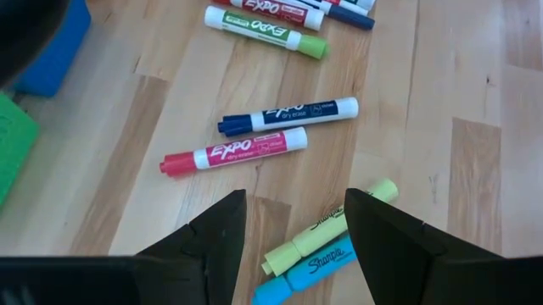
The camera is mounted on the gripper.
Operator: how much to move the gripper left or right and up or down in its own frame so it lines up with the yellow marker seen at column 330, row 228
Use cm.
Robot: It's 3.3 centimeters right and 6.8 centimeters down.
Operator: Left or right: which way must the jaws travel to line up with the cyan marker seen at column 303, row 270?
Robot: From what I can see, right.
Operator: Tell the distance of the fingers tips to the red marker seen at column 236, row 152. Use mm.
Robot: I'd put it at 120 millimeters.
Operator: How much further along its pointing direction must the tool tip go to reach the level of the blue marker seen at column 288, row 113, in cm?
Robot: 13.3 centimeters from the fingertips.
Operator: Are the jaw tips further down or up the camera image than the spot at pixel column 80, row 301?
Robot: In the camera image, the jaw tips appear further up.
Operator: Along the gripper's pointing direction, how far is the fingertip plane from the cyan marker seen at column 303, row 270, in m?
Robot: Roughly 0.062 meters.
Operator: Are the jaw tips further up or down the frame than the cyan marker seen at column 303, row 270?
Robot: The jaw tips are further up in the frame.
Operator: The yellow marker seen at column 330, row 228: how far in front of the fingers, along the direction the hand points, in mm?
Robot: Roughly 80 millimeters ahead of the tips.
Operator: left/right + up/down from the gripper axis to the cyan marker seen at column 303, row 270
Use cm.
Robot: Move 1.1 centimeters right and 9.2 centimeters down.
